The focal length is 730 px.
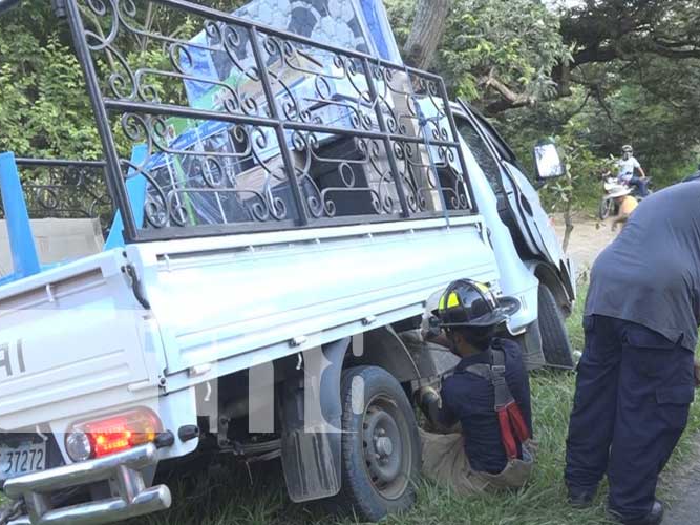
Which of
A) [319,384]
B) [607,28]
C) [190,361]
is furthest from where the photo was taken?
[607,28]

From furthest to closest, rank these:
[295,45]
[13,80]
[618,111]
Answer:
[618,111] > [13,80] > [295,45]

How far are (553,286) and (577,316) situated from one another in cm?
190

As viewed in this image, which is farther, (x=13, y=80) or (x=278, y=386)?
(x=13, y=80)

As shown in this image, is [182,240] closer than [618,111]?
Yes

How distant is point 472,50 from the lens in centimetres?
1175

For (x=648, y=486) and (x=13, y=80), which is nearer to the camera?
(x=648, y=486)

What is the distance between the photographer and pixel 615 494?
3.23 metres

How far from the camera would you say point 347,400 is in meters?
3.09

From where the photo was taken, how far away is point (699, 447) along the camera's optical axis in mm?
4320

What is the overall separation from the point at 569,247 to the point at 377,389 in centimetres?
1321

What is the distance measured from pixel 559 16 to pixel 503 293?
13.7 metres

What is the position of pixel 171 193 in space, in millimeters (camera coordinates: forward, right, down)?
(2695, -662, -255)

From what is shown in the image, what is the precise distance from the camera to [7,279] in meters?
2.90

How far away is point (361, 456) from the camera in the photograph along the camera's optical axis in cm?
306

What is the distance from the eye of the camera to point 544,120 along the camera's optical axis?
59.2 feet

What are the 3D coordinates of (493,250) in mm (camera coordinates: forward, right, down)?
(4947, 980, -82)

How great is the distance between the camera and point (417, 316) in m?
3.76

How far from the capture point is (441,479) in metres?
3.52

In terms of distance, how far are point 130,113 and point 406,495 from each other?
6.71 feet

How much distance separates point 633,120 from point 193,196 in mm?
19459

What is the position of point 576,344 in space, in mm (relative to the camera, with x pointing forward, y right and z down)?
(6558, 2049, 745)

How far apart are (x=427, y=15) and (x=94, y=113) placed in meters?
5.18
